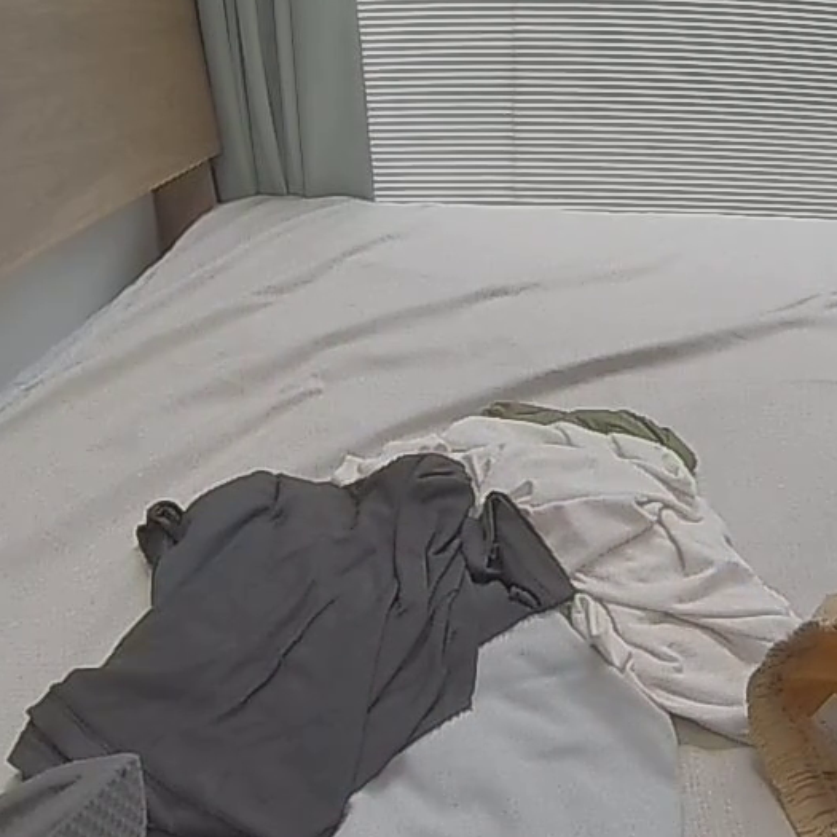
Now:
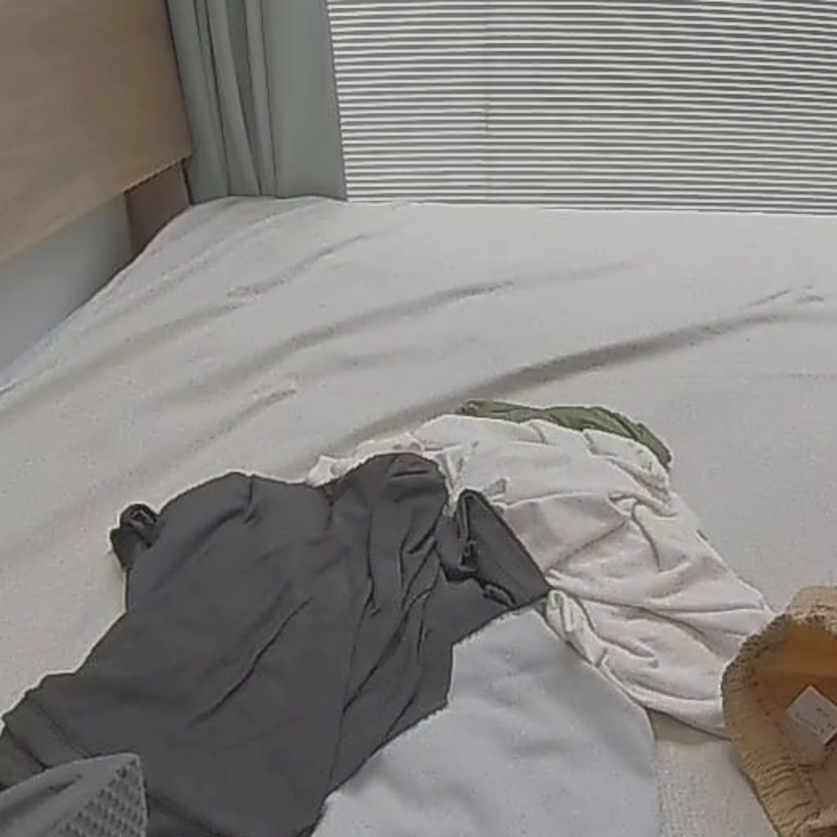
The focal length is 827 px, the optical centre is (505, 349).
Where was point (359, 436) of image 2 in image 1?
[386, 436]
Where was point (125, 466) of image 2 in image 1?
[151, 463]
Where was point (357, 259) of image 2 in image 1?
[385, 259]
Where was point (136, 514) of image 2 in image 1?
[162, 511]
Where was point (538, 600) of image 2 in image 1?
[563, 603]
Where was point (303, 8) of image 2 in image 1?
[333, 9]
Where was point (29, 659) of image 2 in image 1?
[55, 653]
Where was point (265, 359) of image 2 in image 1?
[292, 358]
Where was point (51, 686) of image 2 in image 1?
[76, 680]
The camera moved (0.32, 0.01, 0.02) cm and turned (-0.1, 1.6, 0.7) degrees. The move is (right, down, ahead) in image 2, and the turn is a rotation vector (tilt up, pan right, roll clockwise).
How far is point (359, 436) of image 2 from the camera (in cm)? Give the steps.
In image 1: (386, 436)
Lens distortion: small
Corrected for the turn = (386, 436) rotated by (0.1, -1.6, -0.7) degrees = (363, 437)
Disparity in x = 363 - 359 = 4 px, too small to triangulate
Depth by eye ≈ 67.9 cm
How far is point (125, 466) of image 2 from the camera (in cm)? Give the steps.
In image 1: (151, 463)
Lens distortion: too large to triangulate
Depth by eye ≈ 62.3 cm
